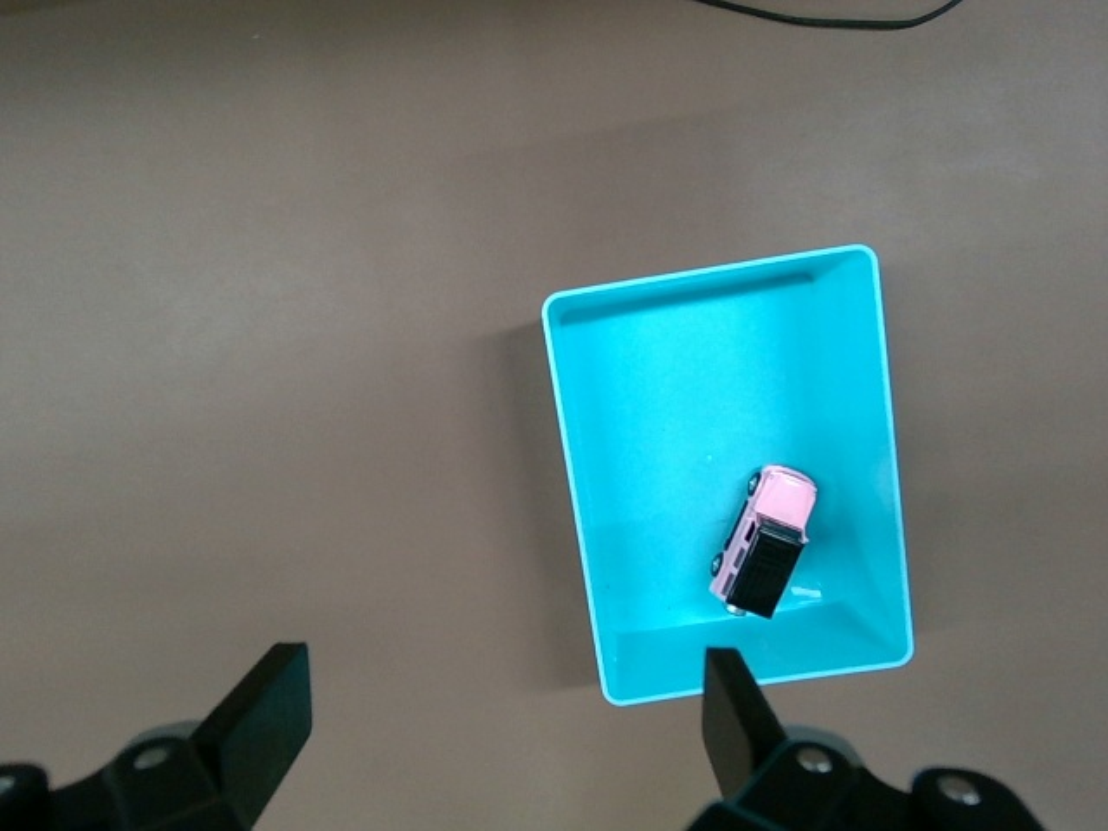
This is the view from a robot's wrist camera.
Question: Tell me the distance from the viewpoint to the pink jeep toy. Measure in millimetres. A rough figure will do. Number only.
Answer: 547

Question: Measure the width of the pink jeep toy from the image. Measure in millimetres. A rough figure will do. Number only.
Answer: 57

Question: how long the pink jeep toy is, in millimetres? A rough figure will do. Number only.
Answer: 132

